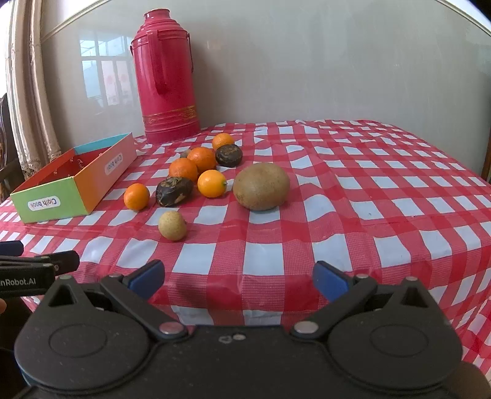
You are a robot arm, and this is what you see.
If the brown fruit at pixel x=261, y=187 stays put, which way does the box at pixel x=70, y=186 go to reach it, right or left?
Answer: right
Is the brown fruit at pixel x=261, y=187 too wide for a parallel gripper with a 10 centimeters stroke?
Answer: No
